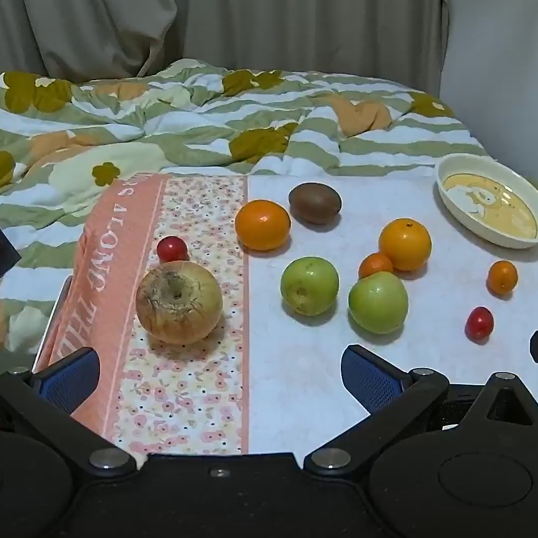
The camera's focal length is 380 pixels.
the green apple seen at 309,283 width (real): 2.0 inches
which farther the bed cover seen at 43,144 or the green apple seen at 309,283: The bed cover
